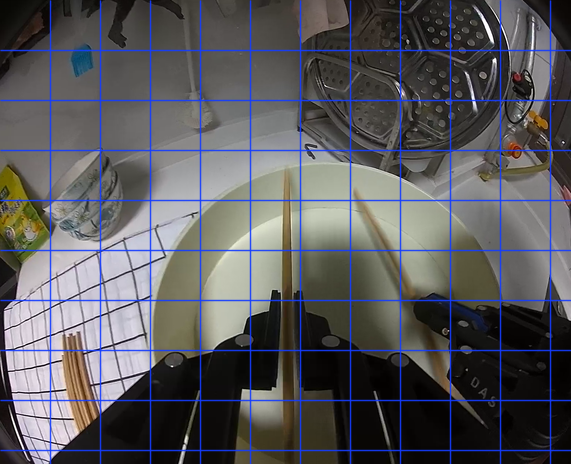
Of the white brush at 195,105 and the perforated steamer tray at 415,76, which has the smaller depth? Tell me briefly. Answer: The perforated steamer tray, I think.
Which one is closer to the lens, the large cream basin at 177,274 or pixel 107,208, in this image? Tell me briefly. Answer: The nearer one is the large cream basin at 177,274.
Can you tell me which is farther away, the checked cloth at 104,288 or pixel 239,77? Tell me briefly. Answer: Pixel 239,77 is farther.
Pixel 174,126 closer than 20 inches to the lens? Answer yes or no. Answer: yes
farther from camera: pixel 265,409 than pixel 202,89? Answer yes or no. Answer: no
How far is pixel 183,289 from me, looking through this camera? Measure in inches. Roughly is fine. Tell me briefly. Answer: 6 inches from the camera.
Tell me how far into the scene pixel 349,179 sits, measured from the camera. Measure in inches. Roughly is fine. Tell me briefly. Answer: It's roughly 9 inches from the lens.
